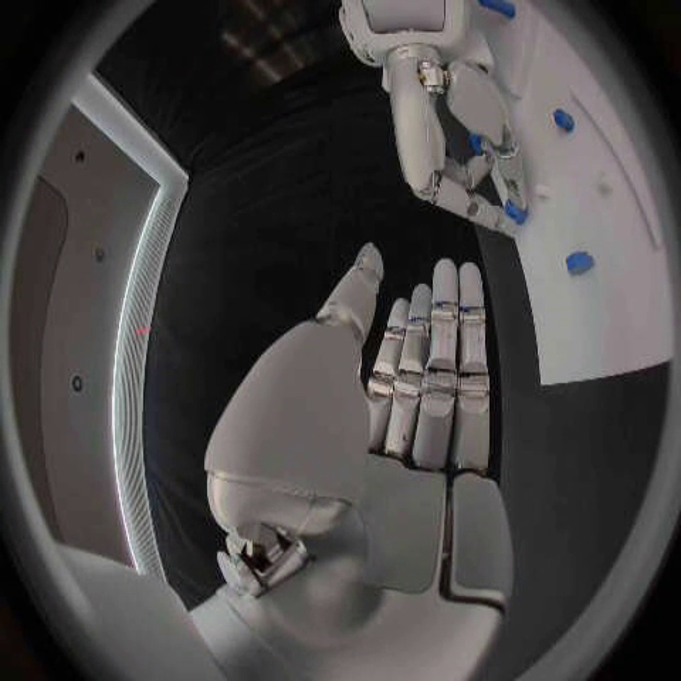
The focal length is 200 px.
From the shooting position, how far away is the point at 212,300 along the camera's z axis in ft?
2.377

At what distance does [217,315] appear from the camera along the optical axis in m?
0.696

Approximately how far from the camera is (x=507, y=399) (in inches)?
8.30

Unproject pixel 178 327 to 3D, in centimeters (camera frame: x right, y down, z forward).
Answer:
(-82.3, -5.9, 75.1)

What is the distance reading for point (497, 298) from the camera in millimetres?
228

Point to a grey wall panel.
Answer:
(78, 325)

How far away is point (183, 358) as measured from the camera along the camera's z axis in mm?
698

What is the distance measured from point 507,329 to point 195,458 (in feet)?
3.220

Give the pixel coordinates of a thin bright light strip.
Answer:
(131, 353)

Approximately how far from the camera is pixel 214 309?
2.321 ft

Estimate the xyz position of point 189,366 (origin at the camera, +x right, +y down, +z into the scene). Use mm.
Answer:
(-669, 87, 680)

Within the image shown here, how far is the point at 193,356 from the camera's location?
0.685 m

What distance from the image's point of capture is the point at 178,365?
69.9 cm
